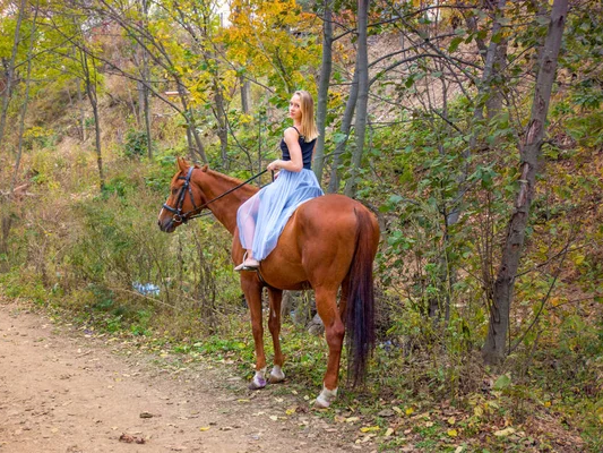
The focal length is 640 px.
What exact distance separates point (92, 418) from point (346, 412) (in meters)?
2.23

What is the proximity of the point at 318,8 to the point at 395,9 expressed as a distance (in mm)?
1018

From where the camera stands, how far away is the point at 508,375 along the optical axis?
4581mm

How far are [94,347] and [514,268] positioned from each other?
5.58m

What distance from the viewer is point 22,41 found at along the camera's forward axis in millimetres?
16539

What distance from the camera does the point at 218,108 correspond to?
993 centimetres

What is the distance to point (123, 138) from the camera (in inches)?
1034

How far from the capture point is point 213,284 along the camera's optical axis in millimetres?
8785

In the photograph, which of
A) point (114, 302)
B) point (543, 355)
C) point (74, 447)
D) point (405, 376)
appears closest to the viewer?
point (74, 447)

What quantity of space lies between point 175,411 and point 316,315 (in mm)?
3256

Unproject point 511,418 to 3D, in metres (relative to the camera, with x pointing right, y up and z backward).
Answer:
(1.51, -1.38, -4.61)

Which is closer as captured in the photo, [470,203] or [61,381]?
[470,203]

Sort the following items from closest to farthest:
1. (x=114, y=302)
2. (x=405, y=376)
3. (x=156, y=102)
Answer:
(x=405, y=376) < (x=114, y=302) < (x=156, y=102)

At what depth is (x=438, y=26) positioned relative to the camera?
8.81 m

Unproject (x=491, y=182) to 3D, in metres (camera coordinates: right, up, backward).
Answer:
(1.43, 0.33, -4.81)

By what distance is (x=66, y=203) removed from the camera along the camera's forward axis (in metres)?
13.7

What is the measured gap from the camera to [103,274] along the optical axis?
10.2 meters

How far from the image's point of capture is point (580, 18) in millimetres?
5681

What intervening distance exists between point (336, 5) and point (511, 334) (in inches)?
157

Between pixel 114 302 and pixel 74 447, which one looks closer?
pixel 74 447

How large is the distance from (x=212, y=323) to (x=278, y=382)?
2237 millimetres

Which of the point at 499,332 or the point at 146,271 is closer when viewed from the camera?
the point at 499,332

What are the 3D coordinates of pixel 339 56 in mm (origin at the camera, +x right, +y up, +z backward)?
(624, 2763, -10374)
